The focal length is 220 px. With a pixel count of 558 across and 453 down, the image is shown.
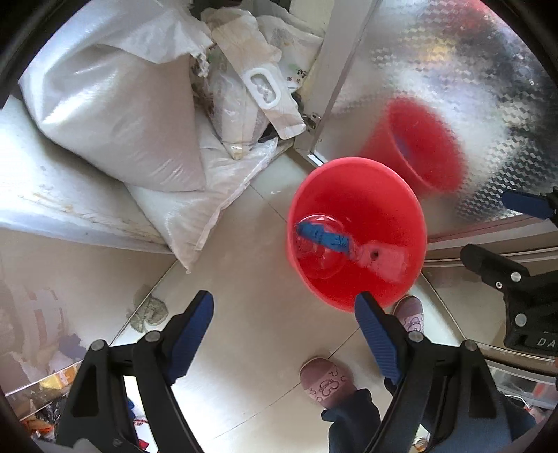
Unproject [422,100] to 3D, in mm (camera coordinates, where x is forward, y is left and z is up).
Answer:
(168, -163, 155)

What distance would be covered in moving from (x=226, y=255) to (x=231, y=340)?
0.210 meters

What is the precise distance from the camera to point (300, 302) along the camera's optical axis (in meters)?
0.487

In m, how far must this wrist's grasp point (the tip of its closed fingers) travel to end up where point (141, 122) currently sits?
0.209

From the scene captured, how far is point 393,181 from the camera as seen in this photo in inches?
10.37

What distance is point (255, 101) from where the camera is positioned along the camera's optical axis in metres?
0.280

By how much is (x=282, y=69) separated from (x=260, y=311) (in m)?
0.491

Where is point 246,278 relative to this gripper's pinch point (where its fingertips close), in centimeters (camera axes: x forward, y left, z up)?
(35.4, 8.0, -6.8)

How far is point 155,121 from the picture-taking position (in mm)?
178

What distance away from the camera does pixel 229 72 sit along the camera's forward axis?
235 millimetres

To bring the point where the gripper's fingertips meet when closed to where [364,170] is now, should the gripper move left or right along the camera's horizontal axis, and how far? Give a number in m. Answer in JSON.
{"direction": "right", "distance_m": 0.120}

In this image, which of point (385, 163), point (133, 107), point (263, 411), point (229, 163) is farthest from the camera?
point (263, 411)

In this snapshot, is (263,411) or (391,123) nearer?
(391,123)

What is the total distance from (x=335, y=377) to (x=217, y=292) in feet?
1.161

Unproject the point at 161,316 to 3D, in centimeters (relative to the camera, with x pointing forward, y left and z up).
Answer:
(44.7, 30.0, -20.7)

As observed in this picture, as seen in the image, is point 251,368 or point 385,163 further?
point 251,368

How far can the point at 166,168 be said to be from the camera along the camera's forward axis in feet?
0.840

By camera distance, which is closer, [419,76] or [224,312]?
[419,76]

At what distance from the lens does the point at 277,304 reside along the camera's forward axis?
483mm

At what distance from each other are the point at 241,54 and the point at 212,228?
28.5 cm

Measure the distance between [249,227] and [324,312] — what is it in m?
0.275

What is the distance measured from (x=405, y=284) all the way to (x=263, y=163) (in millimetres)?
313

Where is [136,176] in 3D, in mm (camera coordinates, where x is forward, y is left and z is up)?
(235, 199, 79)

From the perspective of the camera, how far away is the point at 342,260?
17.60 inches

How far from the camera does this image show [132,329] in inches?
16.89

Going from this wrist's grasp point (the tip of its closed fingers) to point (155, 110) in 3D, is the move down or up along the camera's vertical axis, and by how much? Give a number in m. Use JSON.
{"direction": "up", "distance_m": 0.164}

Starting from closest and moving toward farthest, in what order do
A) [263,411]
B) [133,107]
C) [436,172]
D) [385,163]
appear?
1. [133,107]
2. [436,172]
3. [385,163]
4. [263,411]
